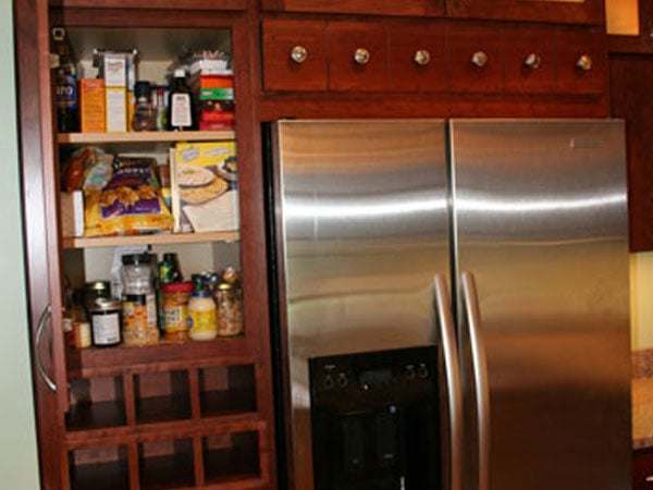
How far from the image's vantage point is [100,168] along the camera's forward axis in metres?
1.86

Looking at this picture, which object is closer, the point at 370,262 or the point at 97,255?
the point at 370,262

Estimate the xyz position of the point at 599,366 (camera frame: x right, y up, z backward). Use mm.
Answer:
(699, -311, -1915)

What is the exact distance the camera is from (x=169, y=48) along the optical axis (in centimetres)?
194

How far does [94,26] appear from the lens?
1.69 metres

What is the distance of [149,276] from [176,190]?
0.23 meters

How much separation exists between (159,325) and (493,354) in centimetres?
84

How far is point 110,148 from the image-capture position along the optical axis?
1.93m

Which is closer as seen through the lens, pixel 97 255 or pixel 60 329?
pixel 60 329

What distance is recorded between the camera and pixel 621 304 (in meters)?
1.92

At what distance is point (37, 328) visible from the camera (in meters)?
1.67

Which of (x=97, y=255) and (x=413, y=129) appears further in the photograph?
(x=97, y=255)

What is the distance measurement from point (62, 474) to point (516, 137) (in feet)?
4.33

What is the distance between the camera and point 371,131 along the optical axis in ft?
5.65

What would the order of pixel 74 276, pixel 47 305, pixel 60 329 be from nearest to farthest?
1. pixel 60 329
2. pixel 47 305
3. pixel 74 276

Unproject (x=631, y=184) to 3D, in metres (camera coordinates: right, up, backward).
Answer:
(0.94, 0.19, -2.31)

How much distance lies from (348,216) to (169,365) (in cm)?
55

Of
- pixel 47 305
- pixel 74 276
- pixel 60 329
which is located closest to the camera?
pixel 60 329

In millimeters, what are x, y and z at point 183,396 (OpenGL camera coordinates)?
(-382, -405, -1982)

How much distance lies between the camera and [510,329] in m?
1.83

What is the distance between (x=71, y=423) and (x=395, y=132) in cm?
104

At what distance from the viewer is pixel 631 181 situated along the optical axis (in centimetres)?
231

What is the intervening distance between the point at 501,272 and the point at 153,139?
0.90 m
